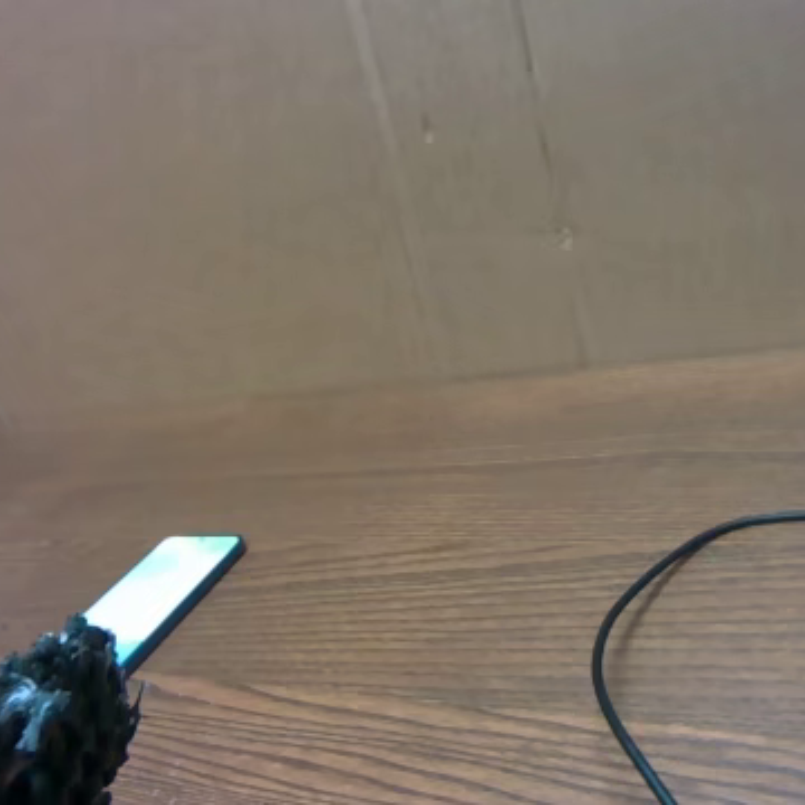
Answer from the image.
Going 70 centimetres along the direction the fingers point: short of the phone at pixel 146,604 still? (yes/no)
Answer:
no
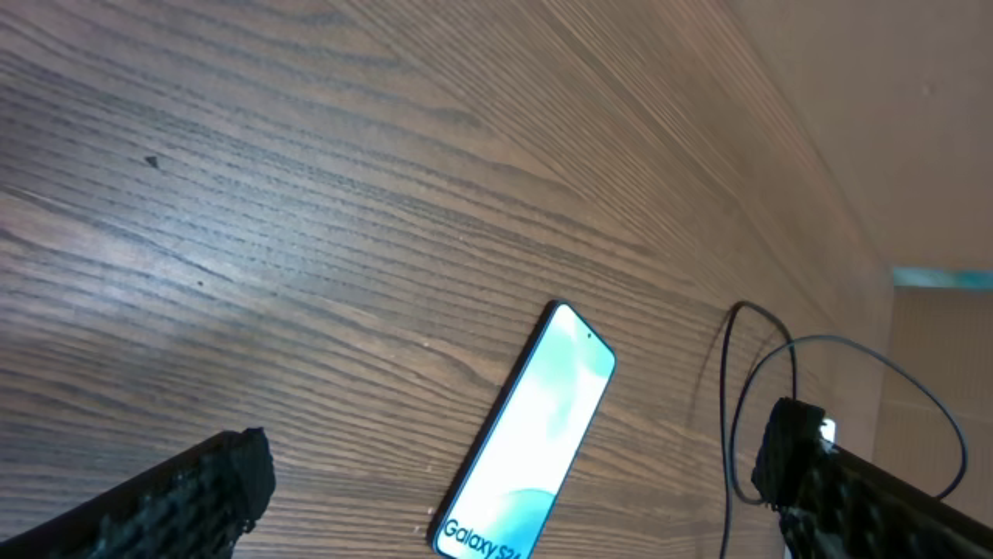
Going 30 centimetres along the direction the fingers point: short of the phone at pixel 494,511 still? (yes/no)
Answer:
no
